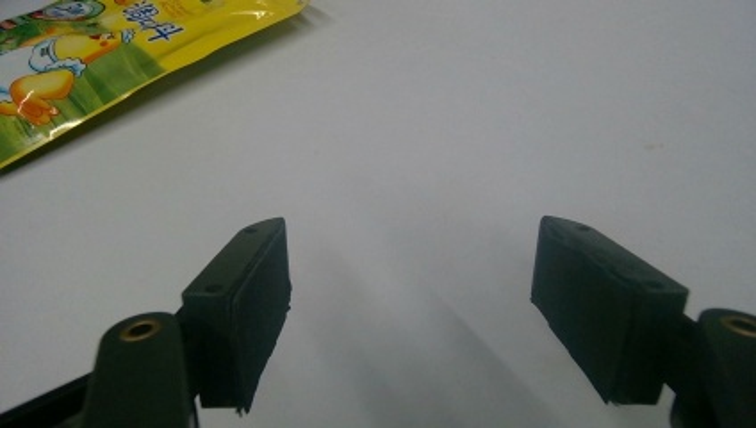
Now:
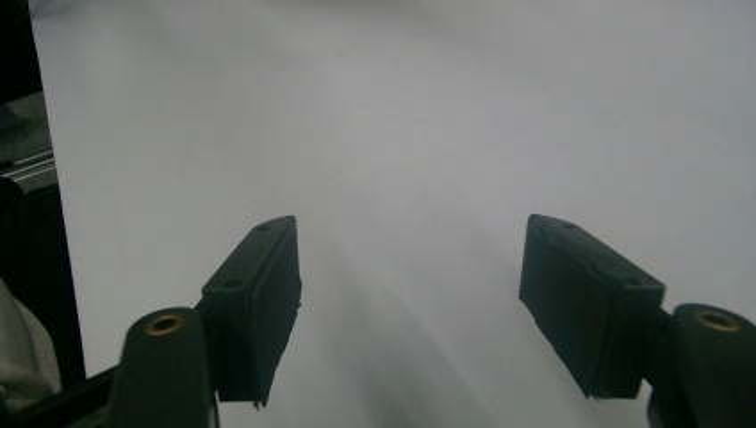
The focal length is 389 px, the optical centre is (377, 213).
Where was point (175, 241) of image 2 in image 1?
[76, 200]
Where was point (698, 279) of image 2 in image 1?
[551, 174]
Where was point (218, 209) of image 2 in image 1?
[117, 169]
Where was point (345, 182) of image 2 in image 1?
[236, 133]
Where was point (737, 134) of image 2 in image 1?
[603, 50]
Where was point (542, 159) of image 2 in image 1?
[421, 91]
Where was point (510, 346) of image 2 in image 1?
[373, 249]
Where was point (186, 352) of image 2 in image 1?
on the gripper
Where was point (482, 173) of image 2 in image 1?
[363, 110]
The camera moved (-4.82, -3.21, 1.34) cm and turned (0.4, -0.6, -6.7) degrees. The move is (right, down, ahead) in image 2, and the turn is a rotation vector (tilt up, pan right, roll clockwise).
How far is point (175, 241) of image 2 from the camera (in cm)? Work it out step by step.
Same point in image 1: (76, 200)
Lens distortion: small
Without the rotation = (76, 200) rotated by (-0.4, 0.6, 6.7) degrees = (86, 168)
Disparity in x = 86 - 175 = -89 px
Pixels from centre = 86 - 377 = -291 px
Depth = (focal length * move right - pixels from centre * move ahead) / disparity = (389 * (-4.82) - (-291) * 1.34) / (-89) = (-1874.98 - (-389.94)) / (-89) = -1485.04 / (-89) = 16.7 cm
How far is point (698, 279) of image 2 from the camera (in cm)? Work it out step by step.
Same point in image 1: (551, 174)
Lens distortion: small
Without the rotation = (551, 174) rotated by (-0.4, 0.6, 6.7) degrees = (559, 197)
Disparity in x = 559 - 698 = -139 px
Pixels from centre = 559 - 377 = 182 px
Depth = (focal length * move right - pixels from centre * move ahead) / disparity = (389 * (-4.82) - 182 * 1.34) / (-139) = (-1874.98 - 243.88) / (-139) = -2118.86 / (-139) = 15.2 cm
